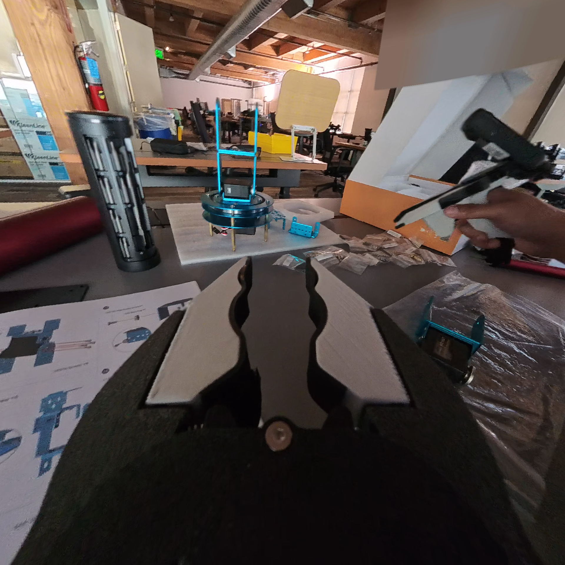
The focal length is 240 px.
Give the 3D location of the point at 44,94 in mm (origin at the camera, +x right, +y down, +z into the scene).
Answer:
(-1685, -1331, 1677)

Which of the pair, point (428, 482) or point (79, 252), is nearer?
point (428, 482)

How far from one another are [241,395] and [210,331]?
0.447 ft

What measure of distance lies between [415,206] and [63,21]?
2.540m

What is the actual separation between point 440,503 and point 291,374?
0.599 ft

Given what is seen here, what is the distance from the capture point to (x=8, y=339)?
212 mm

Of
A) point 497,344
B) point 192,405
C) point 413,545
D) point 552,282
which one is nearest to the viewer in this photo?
point 413,545

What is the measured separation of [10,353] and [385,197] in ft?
2.043

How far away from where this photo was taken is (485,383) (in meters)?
0.231

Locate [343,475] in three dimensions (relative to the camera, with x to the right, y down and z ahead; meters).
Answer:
(0.012, 0.037, 0.046)

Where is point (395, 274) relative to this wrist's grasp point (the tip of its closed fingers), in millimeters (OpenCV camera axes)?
(186, 2, 237)

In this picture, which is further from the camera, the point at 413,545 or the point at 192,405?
the point at 192,405

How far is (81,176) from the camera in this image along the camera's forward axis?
6.571ft

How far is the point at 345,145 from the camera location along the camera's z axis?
351.5cm

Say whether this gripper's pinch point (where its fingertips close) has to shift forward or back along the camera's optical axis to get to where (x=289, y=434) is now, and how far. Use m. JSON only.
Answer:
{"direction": "back", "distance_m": 0.100}

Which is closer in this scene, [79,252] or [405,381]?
[405,381]

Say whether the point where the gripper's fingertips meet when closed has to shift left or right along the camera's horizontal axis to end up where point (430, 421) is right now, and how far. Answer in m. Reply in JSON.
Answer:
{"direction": "right", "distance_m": 0.036}

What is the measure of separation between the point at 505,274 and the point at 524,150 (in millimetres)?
216

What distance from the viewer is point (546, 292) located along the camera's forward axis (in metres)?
0.389

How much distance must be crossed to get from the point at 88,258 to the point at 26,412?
0.238 metres

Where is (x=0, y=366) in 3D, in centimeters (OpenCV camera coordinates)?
(-22.8, 6.8, 19.1)

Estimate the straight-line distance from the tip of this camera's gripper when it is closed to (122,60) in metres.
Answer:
7.038

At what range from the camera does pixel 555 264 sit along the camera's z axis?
0.468 m

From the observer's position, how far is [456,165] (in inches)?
84.33

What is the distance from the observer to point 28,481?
13.8 cm

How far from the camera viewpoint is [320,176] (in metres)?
4.371

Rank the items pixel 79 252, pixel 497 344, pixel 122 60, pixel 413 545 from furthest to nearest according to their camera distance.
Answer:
pixel 122 60, pixel 79 252, pixel 497 344, pixel 413 545
